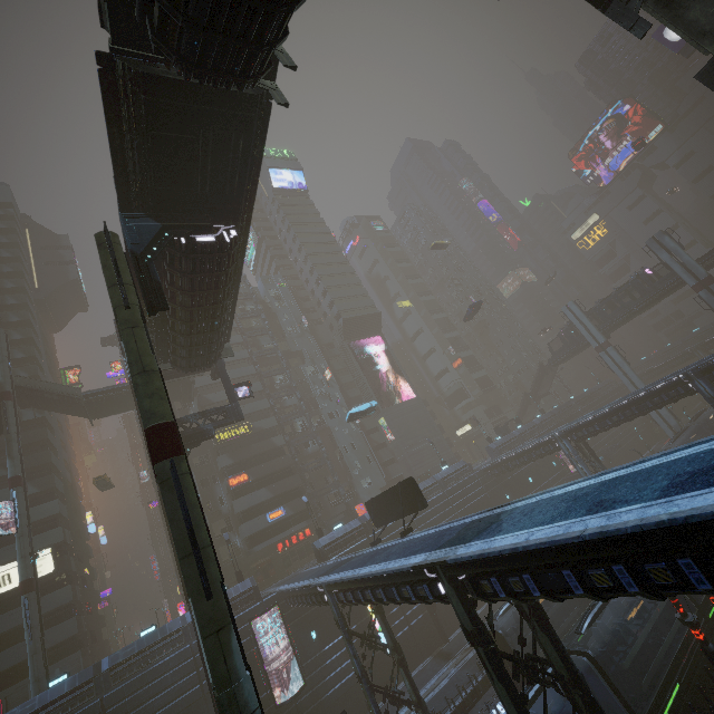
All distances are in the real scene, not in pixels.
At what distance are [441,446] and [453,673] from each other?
1378 inches

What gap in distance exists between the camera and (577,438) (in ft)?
124

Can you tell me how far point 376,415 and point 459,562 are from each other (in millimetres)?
51842

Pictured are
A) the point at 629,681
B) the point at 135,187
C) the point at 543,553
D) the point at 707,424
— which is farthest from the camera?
the point at 707,424

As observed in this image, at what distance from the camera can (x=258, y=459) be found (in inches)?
1909

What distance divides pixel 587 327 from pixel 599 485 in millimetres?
55221

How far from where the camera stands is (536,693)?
49.2ft

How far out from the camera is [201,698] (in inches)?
1084

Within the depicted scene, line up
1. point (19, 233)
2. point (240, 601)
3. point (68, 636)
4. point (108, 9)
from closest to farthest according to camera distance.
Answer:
point (108, 9)
point (240, 601)
point (68, 636)
point (19, 233)

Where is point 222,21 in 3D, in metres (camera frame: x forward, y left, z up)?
(9.12, 3.44, 8.57)

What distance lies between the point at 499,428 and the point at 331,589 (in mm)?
45156

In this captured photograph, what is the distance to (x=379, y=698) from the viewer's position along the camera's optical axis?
104ft

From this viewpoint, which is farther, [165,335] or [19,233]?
[19,233]

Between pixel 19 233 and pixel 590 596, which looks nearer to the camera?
pixel 590 596

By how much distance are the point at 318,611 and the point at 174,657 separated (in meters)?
11.9

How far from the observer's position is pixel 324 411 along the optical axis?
59312mm

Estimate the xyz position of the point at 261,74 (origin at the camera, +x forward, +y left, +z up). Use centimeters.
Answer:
(1142, 305, 905)

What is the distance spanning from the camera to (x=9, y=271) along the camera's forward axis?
5119 cm

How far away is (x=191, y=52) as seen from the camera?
9953 mm

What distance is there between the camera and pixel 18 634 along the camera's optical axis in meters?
34.2

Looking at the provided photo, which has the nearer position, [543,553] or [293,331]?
[543,553]

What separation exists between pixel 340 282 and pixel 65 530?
54.8 metres

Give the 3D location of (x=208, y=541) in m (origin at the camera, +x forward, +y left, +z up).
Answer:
(9.29, 3.88, -4.80)
